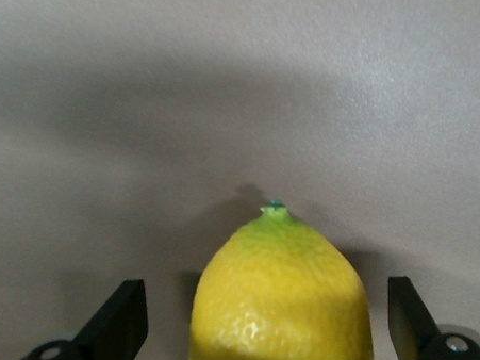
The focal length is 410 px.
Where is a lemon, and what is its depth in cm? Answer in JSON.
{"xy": [279, 315], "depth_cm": 10.7}
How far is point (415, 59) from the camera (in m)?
0.15
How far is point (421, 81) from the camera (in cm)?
15.4
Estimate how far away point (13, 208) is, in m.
0.15
